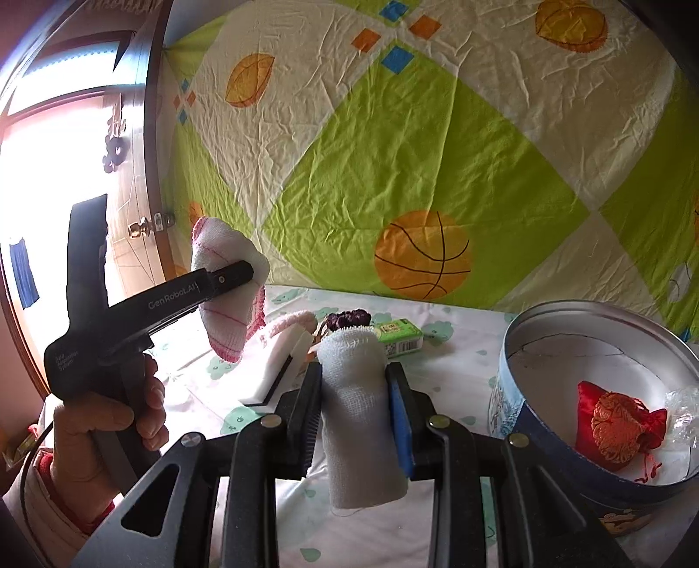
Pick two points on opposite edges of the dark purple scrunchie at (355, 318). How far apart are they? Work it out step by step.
Real size ≈ 6.1 cm
Edge pixels: (325, 323), (371, 316)
Apparent size = √((371 - 325)² + (323 - 316)²) = 47 px
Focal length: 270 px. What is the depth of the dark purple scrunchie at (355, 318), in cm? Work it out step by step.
Depth = focal length × real size / apparent size = 270 × 6.1 / 47 = 35.0 cm
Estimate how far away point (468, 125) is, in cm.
25.8
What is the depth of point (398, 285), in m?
0.427
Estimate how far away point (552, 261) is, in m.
0.296
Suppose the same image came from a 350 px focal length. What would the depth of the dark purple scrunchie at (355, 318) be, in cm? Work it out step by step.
Depth = focal length × real size / apparent size = 350 × 6.1 / 47 = 45.4 cm
